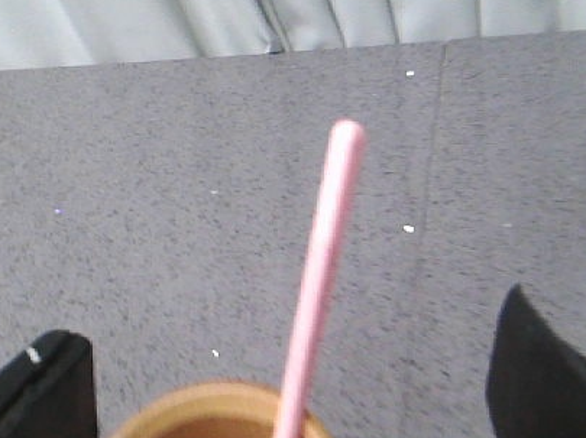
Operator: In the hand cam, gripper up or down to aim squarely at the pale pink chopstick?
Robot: up
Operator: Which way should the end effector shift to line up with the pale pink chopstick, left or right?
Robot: right
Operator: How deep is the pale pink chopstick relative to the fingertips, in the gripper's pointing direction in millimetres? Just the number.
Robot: 83
